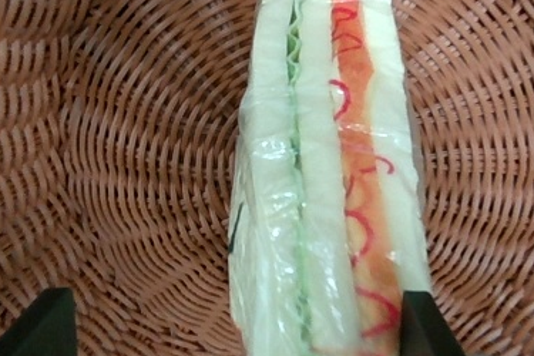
Question: Work out how much the end effector should move sideways and vertically to point at the sandwich at 322,241. Roughly is fine.
Answer: Right 2 centimetres / up 2 centimetres

Question: How far back from the lens is the sandwich at 322,241? Roughly is fine.
Answer: About 15 centimetres

